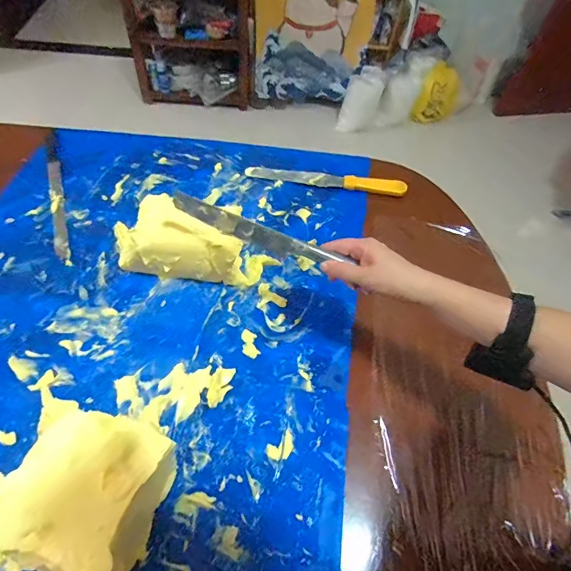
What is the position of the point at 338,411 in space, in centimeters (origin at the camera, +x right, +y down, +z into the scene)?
(7.2, 17.4, 52.0)

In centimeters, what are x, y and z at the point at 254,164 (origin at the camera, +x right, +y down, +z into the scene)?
(-6.7, -26.2, 81.9)

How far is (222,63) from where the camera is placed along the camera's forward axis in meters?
1.950

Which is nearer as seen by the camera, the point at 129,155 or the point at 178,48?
the point at 129,155

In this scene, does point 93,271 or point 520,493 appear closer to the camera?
point 520,493

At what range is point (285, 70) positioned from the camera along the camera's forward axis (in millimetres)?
2016

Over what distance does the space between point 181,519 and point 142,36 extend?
2143mm

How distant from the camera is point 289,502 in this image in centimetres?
45.5

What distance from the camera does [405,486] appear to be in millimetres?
488

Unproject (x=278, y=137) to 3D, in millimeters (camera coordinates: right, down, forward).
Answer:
(-41, -886, 2266)

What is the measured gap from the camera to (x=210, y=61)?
193.5 cm

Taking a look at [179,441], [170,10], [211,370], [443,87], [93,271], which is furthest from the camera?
[443,87]

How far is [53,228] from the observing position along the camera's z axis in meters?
0.657

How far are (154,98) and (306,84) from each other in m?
0.849

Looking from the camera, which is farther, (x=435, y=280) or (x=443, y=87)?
(x=443, y=87)

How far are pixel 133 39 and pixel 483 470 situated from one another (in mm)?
2247

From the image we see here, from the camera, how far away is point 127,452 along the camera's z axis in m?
0.393

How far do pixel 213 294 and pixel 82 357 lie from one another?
0.206 metres

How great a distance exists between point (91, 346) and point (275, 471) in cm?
31.0

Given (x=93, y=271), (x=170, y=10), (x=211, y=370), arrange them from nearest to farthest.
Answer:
(x=211, y=370)
(x=93, y=271)
(x=170, y=10)

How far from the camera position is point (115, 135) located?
0.819m

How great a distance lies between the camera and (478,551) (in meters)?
0.447

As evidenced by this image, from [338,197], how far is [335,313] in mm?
272
